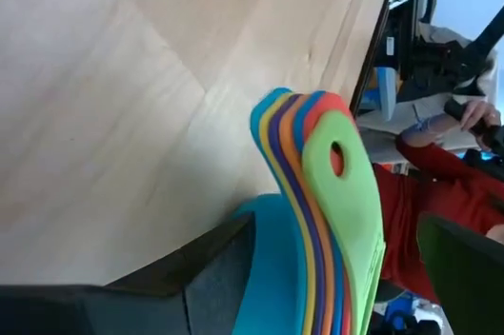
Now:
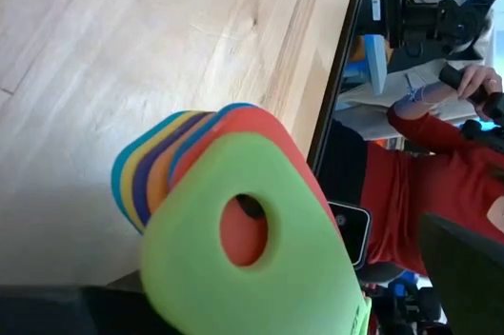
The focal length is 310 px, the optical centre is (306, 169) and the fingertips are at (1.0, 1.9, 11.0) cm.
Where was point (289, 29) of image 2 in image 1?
[329, 60]
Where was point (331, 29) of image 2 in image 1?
[357, 60]
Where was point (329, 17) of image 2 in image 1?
[356, 51]
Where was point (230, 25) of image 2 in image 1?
[295, 59]
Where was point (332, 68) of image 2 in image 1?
[354, 93]
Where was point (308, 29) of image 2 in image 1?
[341, 60]
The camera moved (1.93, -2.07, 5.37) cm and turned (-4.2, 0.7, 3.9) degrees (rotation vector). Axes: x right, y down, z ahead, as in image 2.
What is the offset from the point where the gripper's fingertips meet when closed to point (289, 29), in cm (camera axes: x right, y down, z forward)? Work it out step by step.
Same point in image 1: (329, 60)
Lens distortion: small
Without the rotation = (329, 60) rotated by (4.2, -0.7, -3.9) degrees = (317, 33)
Disparity in x = 317 - 289 = 28 px
Pixels from centre = 317 - 306 = 11 px
Depth = (focal length · move right - pixels from centre · move ahead) / disparity = (310 · 1.93 - 11 · 5.37) / 28 = (598.3 - 59.07) / 28 = 539.23 / 28 = 19.3 cm
Right of the camera = (x - centre x) · depth / focal length = (289 - 306) · 19.3 / 310 = -1.1 cm
Down from the camera = (y - centre y) · depth / focal length = (29 - 169) · 19.3 / 310 = -8.7 cm
From the fingertips = (right, down, depth) - fingertips = (-1.1, -8.7, 19.3) - (1.0, 1.9, 11.0) = (-2.1, -10.6, 8.3) cm
Would closing now pinch that exact spot? no
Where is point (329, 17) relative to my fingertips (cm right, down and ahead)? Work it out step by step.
Same point in image 1: (356, 51)
Lens distortion: small
Without the rotation = (356, 51) rotated by (4.2, -0.7, -3.9) degrees = (344, 21)
Disparity in x = 344 - 329 = 15 px
Pixels from centre = 344 - 306 = 38 px
Depth = (focal length · move right - pixels from centre · move ahead) / disparity = (310 · 1.93 - 38 · 5.37) / 15 = (598.3 - 204.06) / 15 = 394.24 / 15 = 26.3 cm
Right of the camera = (x - centre x) · depth / focal length = (329 - 306) · 26.3 / 310 = 2.0 cm
Down from the camera = (y - centre y) · depth / focal length = (17 - 169) · 26.3 / 310 = -12.9 cm
From the fingertips = (right, down, depth) - fingertips = (2.0, -12.9, 26.3) - (1.0, 1.9, 11.0) = (1.0, -14.8, 15.3) cm
Would closing now pinch that exact spot? no
